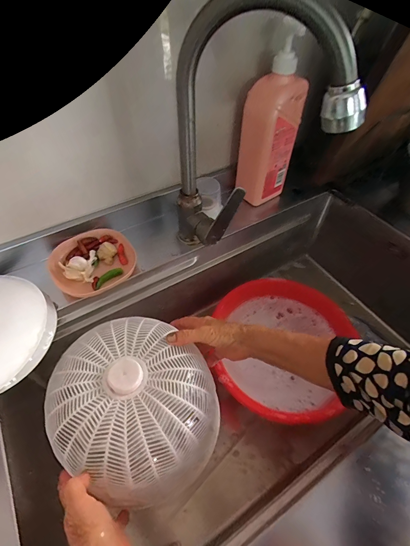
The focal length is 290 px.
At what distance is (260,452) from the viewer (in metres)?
0.50

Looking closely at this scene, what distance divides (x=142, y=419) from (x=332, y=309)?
417 millimetres

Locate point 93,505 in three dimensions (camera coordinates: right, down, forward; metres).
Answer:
(-0.108, 0.224, 0.278)

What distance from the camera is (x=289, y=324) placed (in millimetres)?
593

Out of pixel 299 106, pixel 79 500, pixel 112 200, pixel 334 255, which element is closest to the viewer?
pixel 79 500

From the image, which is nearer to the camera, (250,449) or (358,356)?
(358,356)

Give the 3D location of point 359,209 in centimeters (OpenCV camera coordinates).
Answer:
(31.7, -13.0, 59.1)

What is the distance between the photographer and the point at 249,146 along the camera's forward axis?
0.52 metres

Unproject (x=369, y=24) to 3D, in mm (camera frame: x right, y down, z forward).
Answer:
(260, -393, 455)

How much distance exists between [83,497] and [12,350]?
196mm

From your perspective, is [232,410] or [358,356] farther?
[232,410]

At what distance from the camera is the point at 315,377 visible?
0.36 m

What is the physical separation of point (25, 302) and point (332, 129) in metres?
0.44

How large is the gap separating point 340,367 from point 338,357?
0.01 metres

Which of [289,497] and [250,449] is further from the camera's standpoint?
[250,449]

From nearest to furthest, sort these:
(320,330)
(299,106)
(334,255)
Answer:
(299,106) → (320,330) → (334,255)

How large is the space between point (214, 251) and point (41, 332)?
12.90 inches

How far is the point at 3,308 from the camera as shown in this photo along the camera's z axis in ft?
1.25

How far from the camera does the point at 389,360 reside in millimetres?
304

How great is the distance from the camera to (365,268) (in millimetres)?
670

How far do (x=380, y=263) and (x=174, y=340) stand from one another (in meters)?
0.49

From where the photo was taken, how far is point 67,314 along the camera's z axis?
456 millimetres

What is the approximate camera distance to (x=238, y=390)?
1.541ft
